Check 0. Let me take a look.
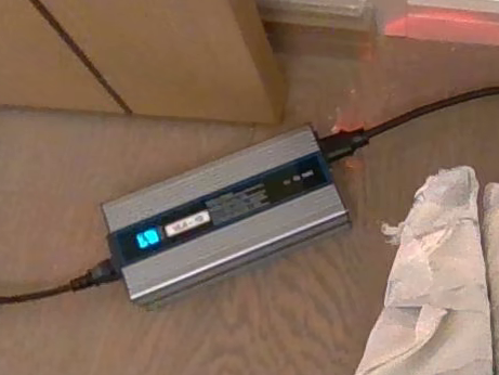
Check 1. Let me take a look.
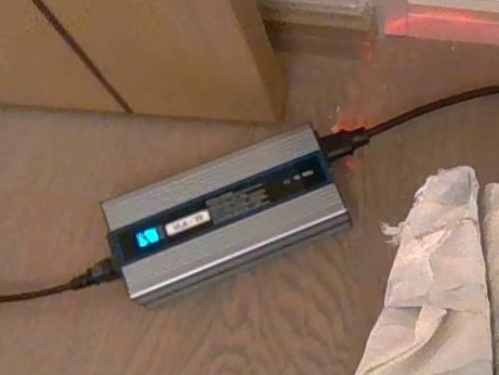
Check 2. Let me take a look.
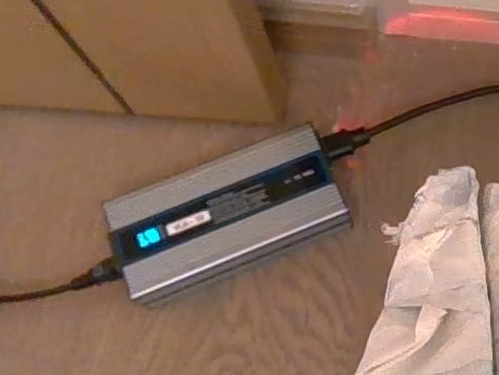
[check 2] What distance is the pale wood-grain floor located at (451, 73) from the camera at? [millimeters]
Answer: 792 mm
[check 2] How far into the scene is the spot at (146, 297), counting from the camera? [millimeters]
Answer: 723 mm
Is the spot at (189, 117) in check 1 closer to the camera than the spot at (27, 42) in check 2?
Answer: No
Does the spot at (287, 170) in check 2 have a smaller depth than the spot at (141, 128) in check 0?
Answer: Yes
